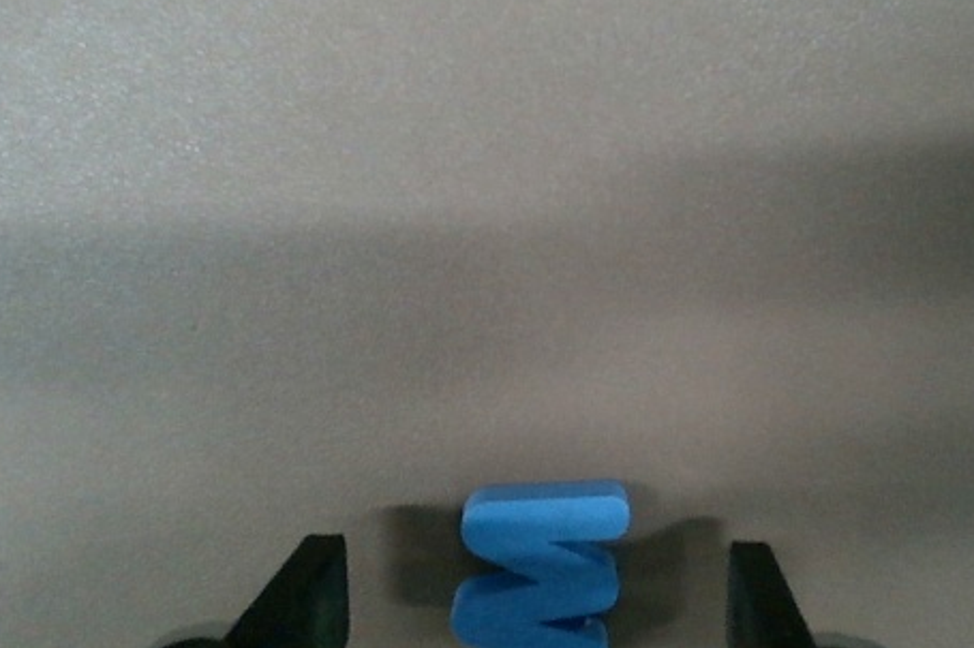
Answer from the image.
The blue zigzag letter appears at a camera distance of 0.159 m.
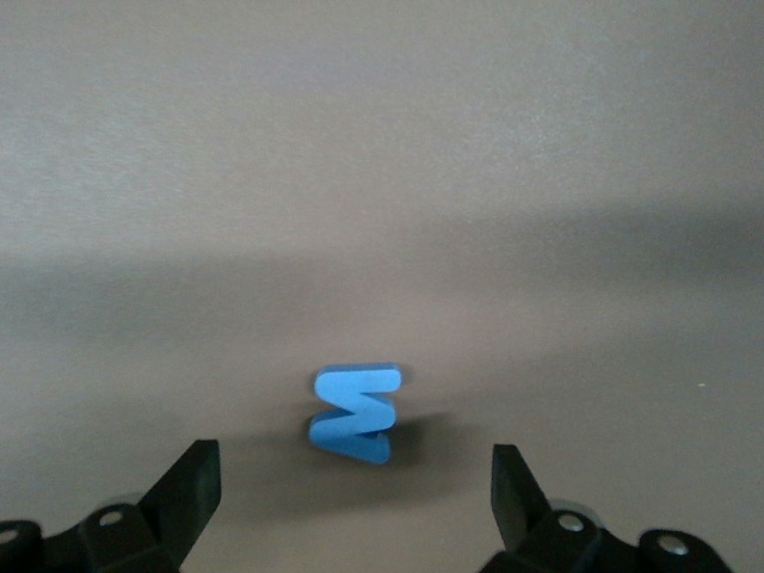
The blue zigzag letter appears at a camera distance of 0.175 m.
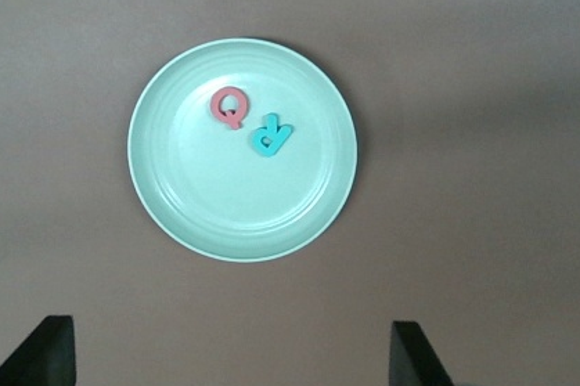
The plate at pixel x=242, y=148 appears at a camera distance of 0.486 m.
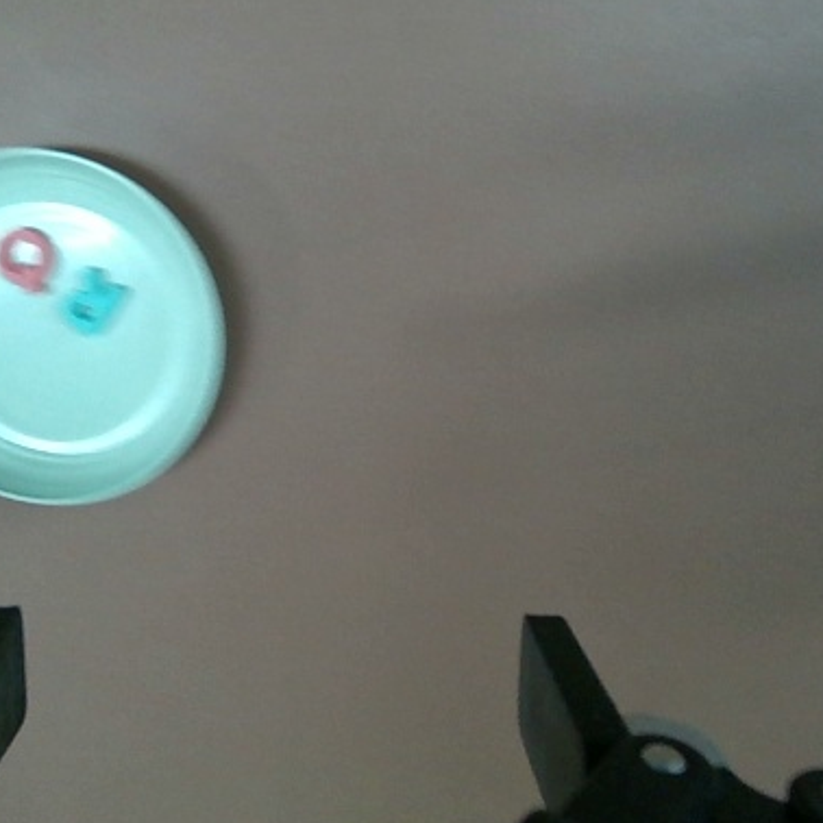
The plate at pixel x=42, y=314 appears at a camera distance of 0.478 m.
